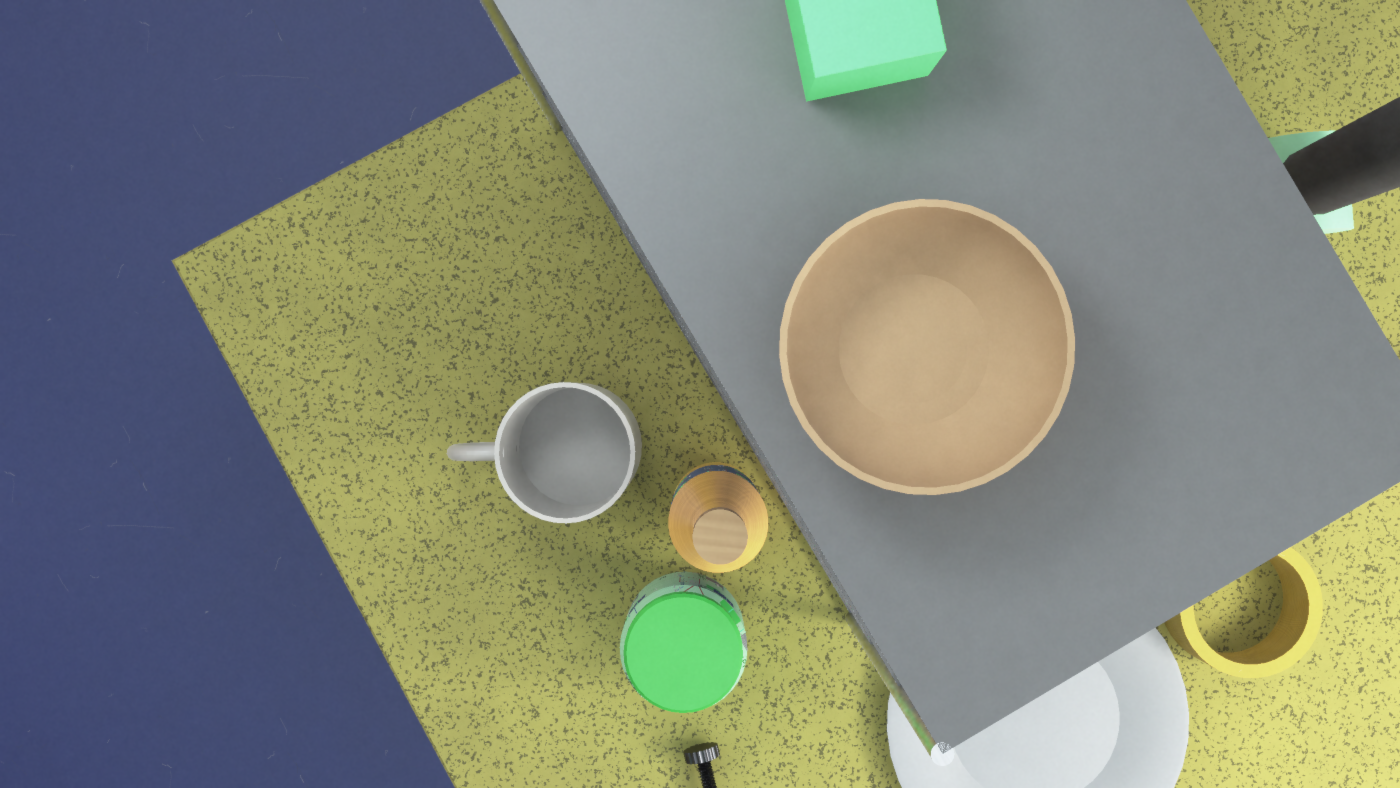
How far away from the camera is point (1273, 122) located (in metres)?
1.11

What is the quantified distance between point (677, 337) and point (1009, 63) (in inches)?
17.70

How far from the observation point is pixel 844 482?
70.0cm

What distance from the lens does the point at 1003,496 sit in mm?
700

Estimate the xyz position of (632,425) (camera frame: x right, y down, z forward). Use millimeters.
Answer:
(-43, 20, 1029)

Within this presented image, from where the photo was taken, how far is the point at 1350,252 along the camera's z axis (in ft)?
3.64

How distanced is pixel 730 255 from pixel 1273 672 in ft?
1.86

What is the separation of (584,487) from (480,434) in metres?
0.08

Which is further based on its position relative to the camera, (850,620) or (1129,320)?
(850,620)

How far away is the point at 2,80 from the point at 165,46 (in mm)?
184

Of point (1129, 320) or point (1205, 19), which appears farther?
point (1205, 19)

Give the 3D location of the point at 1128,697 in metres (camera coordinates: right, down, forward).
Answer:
(0.292, 0.207, 1.105)

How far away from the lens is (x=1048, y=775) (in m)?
1.11

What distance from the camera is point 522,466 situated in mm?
1105

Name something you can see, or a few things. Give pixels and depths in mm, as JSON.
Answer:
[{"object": "bottle", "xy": [717, 518], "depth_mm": 880}, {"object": "jar", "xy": [683, 642], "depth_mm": 1011}]

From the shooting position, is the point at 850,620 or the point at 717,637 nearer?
the point at 717,637

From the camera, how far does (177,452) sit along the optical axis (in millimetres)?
1799

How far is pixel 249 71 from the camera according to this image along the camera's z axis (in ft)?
5.90
